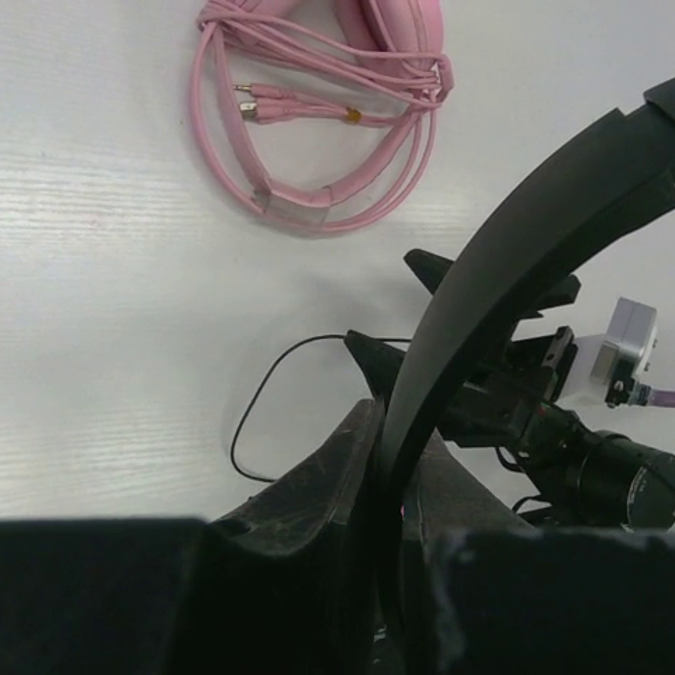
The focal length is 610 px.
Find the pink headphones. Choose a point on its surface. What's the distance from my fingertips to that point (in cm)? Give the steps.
Where the fingertips would meet: pixel (398, 412), depth ≈ 14.9 cm
Pink headphones: pixel (398, 66), depth ≈ 42.8 cm
Ahead = object depth − fingertip depth = 42.8 − 14.9 = 27.9 cm
Right of the fingertips ≈ -0.9 cm
Down from the fingertips ≈ -21.2 cm
Straight-line distance = √(ahead² + right² + down²) = √(27.9² + (-0.9)² + (-21.2)²) = 35.1 cm
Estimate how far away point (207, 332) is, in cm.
45.1
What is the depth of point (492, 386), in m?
0.394
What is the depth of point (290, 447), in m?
0.491
